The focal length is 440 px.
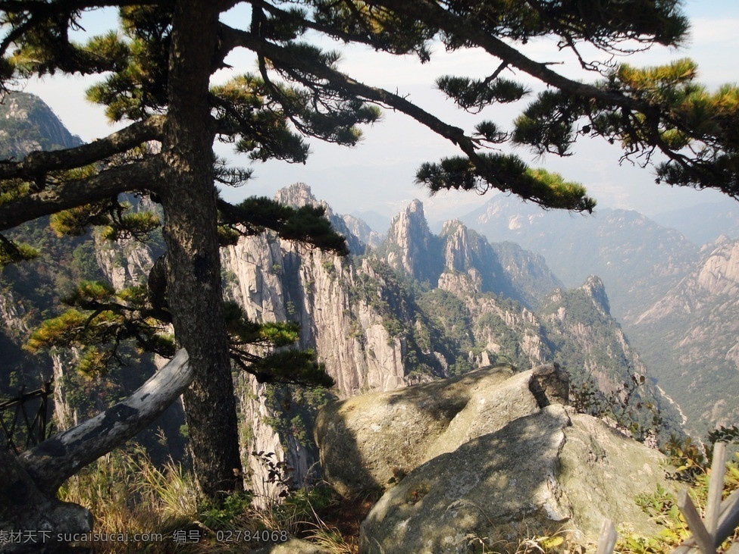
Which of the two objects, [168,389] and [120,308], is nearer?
[168,389]

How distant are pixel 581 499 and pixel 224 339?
10.6 feet

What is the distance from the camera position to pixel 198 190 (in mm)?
4007

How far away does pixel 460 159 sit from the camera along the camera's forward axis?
15.6 feet

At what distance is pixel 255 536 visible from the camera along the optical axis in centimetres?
348

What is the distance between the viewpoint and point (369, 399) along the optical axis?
5.54 metres

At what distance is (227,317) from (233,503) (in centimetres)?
238

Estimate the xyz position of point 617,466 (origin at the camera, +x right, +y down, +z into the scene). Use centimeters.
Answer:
(171, 131, 301)

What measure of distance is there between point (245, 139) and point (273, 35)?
140cm

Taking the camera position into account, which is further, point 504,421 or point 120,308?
point 120,308

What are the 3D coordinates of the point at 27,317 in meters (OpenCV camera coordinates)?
(-41.03, 4.83, 53.29)

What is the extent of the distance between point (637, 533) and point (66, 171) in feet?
20.9

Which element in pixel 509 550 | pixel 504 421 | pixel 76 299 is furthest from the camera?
pixel 76 299

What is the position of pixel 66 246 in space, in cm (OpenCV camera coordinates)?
(-4488, -448, 6566)

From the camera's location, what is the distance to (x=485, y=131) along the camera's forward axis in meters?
4.53

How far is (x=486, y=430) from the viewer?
4364 millimetres

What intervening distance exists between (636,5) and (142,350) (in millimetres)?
6792

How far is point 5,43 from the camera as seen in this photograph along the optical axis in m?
3.96

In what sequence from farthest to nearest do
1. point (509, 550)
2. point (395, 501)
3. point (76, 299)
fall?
point (76, 299)
point (395, 501)
point (509, 550)

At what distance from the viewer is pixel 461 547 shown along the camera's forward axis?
256cm

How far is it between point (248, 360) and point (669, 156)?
494 cm

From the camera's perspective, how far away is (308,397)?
64.9 metres

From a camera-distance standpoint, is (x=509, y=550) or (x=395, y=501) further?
(x=395, y=501)
